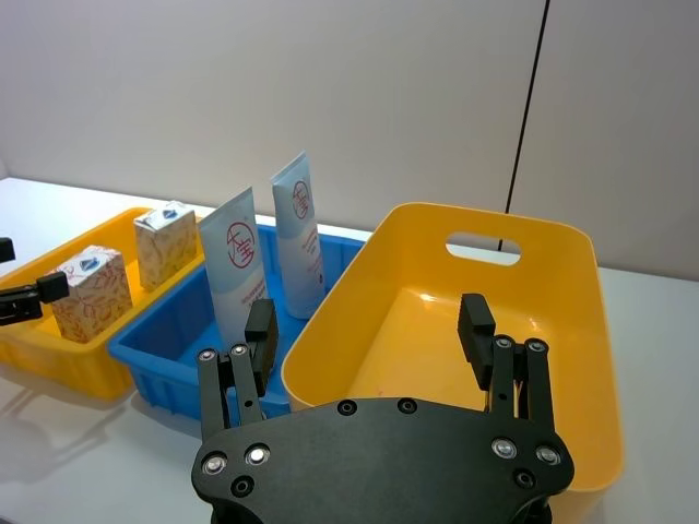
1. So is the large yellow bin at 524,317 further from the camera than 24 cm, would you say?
yep
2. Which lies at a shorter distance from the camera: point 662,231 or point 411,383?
point 411,383
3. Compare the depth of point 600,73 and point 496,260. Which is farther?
point 496,260
